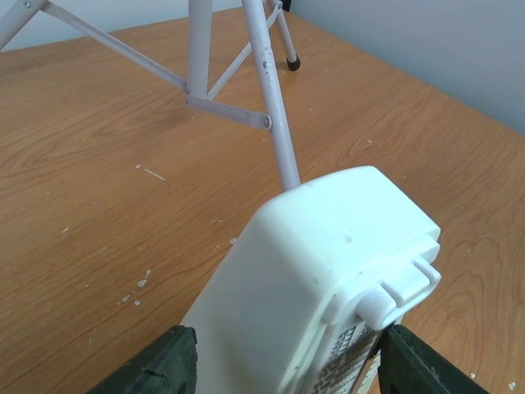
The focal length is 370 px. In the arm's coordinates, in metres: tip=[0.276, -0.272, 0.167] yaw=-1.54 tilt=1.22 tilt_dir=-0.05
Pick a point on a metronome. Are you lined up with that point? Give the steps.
Metronome: pixel (312, 270)
Spot straight below the gripper: (287, 348)
Gap right in the picture ≈ -0.002 m
Gap up in the picture ≈ -0.001 m
Picture right, in the arm's axes = (cos(yaw), sin(yaw)) = (cos(-1.54), sin(-1.54)) = (0.031, -1.000)
Picture up, in the arm's axes = (-sin(yaw), cos(yaw)) = (1.000, 0.031)
Move = gap right × picture right + gap up × picture up = -0.002 × (0.031, -1.000) + (-0.001) × (1.000, 0.031) = (-0.001, 0.002) m
Target = tip + move = (0.276, -0.272) + (-0.001, 0.002) = (0.275, -0.270) m
Distance to move = √((-0.001)² + 0.002²) = 0.002 m
Lined up (within 0.02 m)? 0.002 < 0.02, so yes
